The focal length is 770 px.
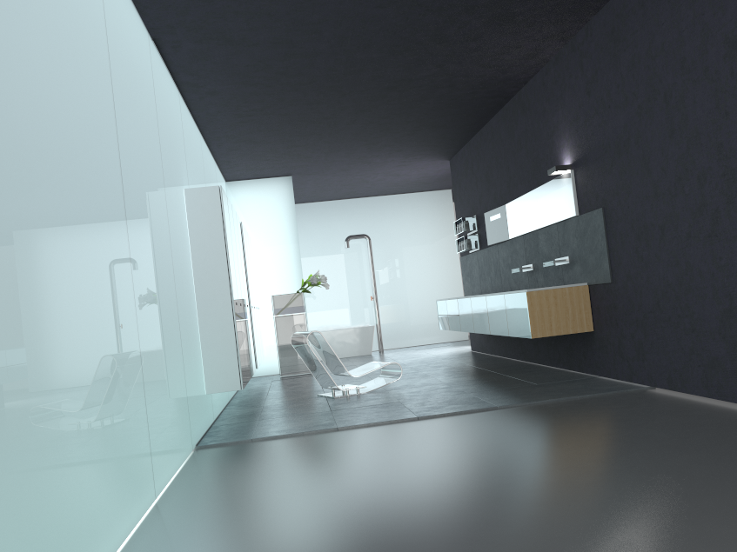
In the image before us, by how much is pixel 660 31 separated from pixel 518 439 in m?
3.69

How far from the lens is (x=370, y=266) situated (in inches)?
714

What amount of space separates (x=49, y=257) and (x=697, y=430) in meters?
4.28

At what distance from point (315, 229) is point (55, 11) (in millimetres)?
14828

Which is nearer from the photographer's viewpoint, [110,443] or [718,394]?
[110,443]

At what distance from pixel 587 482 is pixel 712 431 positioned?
1.48 m

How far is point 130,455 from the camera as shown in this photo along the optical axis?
14.7 feet

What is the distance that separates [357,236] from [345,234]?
2.62 feet

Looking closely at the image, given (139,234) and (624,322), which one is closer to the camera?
(139,234)

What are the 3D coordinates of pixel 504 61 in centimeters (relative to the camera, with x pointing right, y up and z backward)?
(160, 253, -908)

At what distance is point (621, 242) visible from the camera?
777cm

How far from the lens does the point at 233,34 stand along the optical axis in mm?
7335

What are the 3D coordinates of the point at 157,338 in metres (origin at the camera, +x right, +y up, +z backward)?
(-1.57, -0.47, -5.76)

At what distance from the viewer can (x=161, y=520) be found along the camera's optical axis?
454cm

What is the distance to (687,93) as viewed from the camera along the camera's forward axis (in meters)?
6.24

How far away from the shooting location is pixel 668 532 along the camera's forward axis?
3268 mm

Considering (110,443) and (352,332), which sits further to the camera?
(352,332)

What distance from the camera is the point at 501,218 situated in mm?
11808

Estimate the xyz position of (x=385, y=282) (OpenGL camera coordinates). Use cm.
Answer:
(41, -15, -1889)

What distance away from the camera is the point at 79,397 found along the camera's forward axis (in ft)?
11.8

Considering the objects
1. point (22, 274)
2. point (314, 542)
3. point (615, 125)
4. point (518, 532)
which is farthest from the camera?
point (615, 125)

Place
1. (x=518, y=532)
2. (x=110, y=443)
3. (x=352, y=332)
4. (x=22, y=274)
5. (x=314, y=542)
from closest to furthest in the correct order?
(x=22, y=274) < (x=518, y=532) < (x=314, y=542) < (x=110, y=443) < (x=352, y=332)

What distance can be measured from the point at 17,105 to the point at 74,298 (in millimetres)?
948
